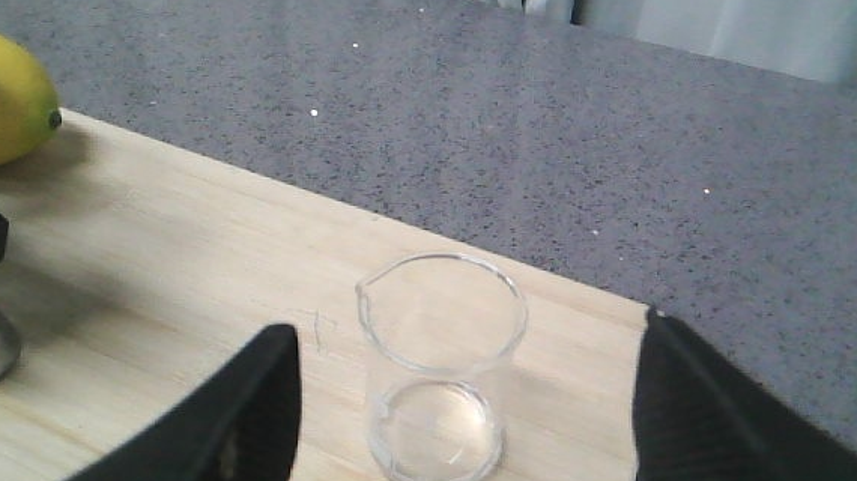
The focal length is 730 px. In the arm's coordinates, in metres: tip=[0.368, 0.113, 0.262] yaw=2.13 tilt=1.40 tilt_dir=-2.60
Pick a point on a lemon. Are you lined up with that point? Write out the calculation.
Lemon: pixel (27, 119)
Going straight down, the gripper lands: below the image
Error right in the image ≈ -0.192 m
Error up in the image ≈ 0.213 m
Image right, in the arm's axes = (cos(yaw), sin(yaw)) = (cos(2.13), sin(2.13)) = (-0.531, 0.848)
Image up, in the arm's axes = (-sin(yaw), cos(yaw)) = (-0.848, -0.531)
Move = error right × image right + error up × image up = -0.192 × (-0.531, 0.848) + 0.213 × (-0.848, -0.531) = (-0.079, -0.276) m
Target = tip + move = (0.368, 0.113) + (-0.079, -0.276) = (0.289, -0.163) m
Length of the move = √((-0.079)² + (-0.276)²) = 0.287 m
Lined up (within 0.02 m)? 0.287 ≥ 0.02, so no
